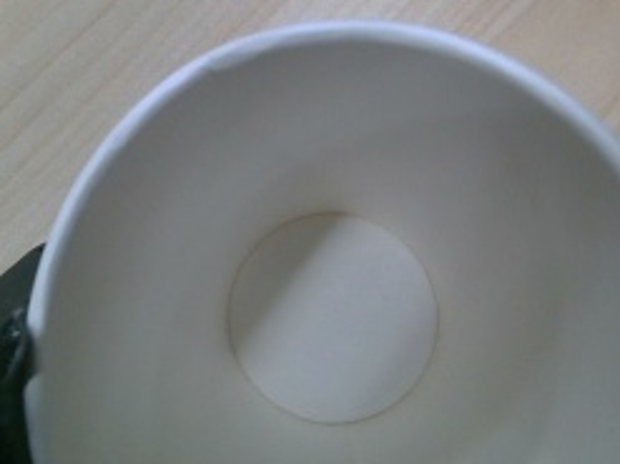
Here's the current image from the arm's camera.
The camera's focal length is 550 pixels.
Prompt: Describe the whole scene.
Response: A white cup with nothing in it fills most of the view, seen from above so that its round bottom is visible. Light-coloured wood grain shows behind it at the top, and something black is at the left edge. The lighting is soft, with a shadow falling across part of the cup's inside.

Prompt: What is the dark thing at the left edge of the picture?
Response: It looks like part of a black gripper touching the cup's rim.

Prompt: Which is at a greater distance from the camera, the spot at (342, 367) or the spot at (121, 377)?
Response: the spot at (342, 367)

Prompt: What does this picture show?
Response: It shows a close view looking down into an empty white cup on a pale wooden surface.

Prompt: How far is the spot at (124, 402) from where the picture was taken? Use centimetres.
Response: 7.7 cm

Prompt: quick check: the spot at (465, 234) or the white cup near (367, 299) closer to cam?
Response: the spot at (465, 234)

